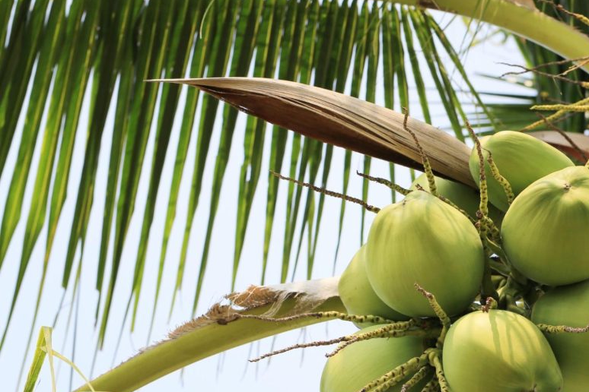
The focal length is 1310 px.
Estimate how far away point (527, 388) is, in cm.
184.6
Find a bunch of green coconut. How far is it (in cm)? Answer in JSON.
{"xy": [499, 305], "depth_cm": 206.2}
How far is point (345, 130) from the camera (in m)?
2.109
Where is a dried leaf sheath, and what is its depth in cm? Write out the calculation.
Pixel: (341, 121)
Endpoints: (168, 80), (466, 161)
Size in the image = sqrt((466 - 168)^2 + (161 - 80)^2) = 309 px
True size ≈ 49.7 cm
Depth = focal length * true size / size in the image = 1310 * 49.7 / 309 = 210.7 cm
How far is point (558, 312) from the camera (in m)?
1.939
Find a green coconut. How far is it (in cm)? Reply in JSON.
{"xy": [362, 374], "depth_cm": 197.4}
